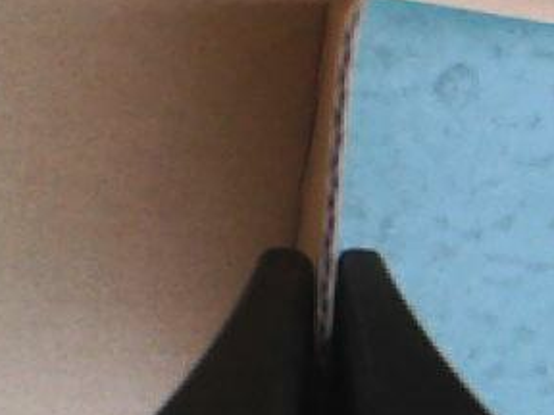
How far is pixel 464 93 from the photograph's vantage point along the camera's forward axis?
0.617ft

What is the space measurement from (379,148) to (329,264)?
0.07 m

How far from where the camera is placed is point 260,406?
86 millimetres

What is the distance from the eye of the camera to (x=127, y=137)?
17.2cm

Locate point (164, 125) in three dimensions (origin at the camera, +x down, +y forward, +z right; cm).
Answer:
(-1.5, 17.3, -2.0)

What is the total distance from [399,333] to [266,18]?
88 mm

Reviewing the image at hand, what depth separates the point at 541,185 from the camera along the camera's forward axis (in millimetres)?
198

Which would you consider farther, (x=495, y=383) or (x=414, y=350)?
(x=495, y=383)

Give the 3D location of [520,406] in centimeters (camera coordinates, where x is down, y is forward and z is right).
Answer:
(4.2, 21.1, 5.2)

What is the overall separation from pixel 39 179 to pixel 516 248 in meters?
0.10

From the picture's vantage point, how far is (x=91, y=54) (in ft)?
0.55

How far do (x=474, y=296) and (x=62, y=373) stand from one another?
83 mm

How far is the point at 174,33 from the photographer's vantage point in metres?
0.17

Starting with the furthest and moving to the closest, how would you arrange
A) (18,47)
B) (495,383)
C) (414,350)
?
1. (495,383)
2. (18,47)
3. (414,350)

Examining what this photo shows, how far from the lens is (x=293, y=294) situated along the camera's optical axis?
0.11m

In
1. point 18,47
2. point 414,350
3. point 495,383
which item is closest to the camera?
point 414,350

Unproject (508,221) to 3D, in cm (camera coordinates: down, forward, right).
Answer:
(0.3, 19.9, 4.8)

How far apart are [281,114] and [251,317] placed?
8.1 cm

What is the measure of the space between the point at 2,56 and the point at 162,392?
70 millimetres

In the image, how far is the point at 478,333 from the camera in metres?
0.20

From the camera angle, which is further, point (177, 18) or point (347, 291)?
point (177, 18)

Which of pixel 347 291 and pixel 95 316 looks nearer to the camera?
pixel 347 291

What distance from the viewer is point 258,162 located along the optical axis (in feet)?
0.59
